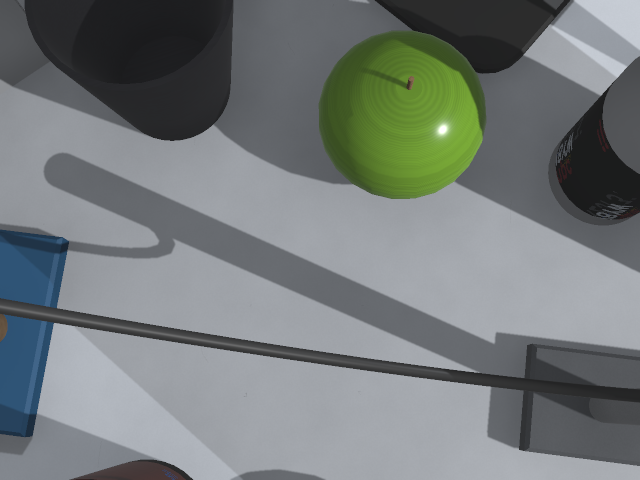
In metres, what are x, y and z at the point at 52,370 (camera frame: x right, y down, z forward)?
(-0.138, 0.067, 0.427)

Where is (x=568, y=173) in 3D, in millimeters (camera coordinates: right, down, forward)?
(124, -33, 413)

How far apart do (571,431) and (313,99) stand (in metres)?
0.22

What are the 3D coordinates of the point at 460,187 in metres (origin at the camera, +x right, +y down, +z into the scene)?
(0.076, -0.028, 0.445)

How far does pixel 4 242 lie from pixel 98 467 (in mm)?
124

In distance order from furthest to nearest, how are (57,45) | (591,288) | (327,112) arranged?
(591,288)
(327,112)
(57,45)

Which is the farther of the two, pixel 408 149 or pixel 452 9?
pixel 452 9

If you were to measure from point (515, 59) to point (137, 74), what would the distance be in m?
0.21

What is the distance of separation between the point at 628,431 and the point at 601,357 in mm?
38

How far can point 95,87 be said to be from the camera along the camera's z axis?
0.34 m

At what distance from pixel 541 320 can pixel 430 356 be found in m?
0.06

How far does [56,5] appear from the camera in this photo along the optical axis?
0.37 meters

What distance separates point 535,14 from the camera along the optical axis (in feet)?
1.49

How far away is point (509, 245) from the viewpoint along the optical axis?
43.8 cm

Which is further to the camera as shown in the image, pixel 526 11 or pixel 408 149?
pixel 526 11

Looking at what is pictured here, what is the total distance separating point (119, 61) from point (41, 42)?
10.1 centimetres

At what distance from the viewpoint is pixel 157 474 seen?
37.0 centimetres

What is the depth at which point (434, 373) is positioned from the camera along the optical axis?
0.30 meters

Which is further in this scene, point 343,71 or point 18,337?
point 18,337

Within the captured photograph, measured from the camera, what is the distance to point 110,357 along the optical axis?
0.43 meters

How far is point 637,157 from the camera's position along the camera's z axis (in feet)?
1.12

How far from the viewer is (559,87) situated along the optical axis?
45.5 centimetres

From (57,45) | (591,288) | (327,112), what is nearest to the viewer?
(57,45)
